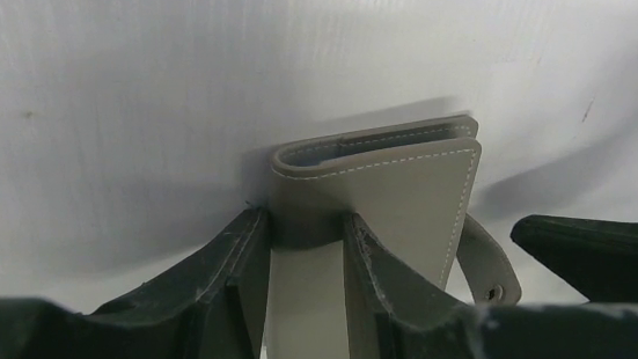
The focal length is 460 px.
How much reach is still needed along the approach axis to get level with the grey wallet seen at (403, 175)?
0.010 m.
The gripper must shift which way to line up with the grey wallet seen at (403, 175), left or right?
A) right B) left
A) right
